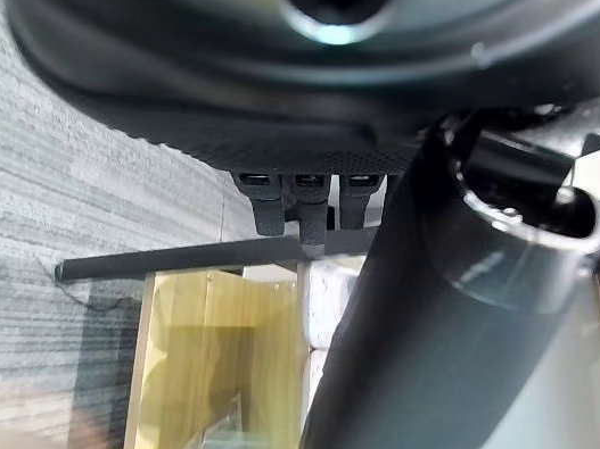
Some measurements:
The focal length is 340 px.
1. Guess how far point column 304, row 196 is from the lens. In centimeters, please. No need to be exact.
14cm.
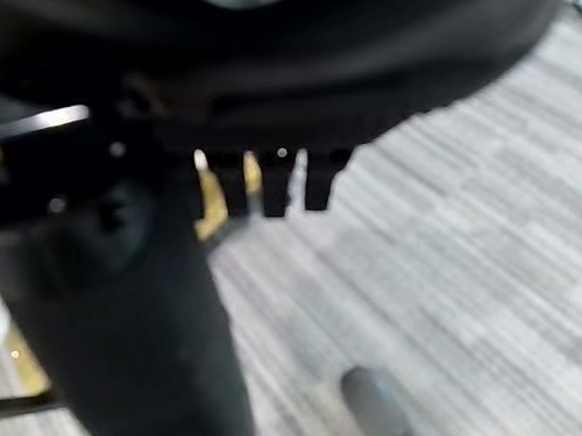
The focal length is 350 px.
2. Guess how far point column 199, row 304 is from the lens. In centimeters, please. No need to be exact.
8cm.
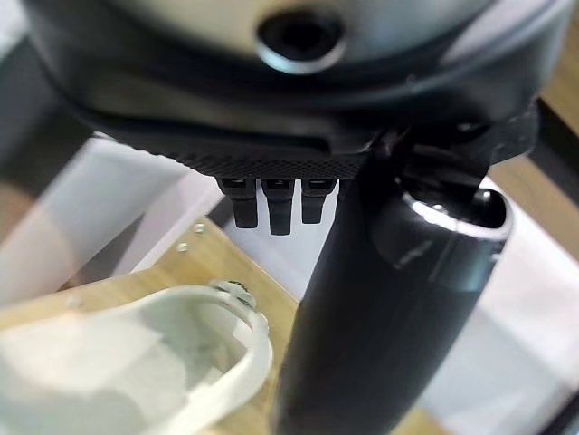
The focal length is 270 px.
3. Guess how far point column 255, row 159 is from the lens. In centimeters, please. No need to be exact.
7cm.
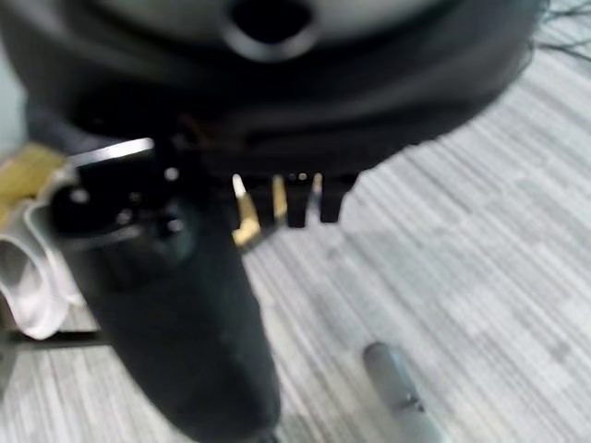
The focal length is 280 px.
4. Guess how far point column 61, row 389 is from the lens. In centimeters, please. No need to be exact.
68cm.
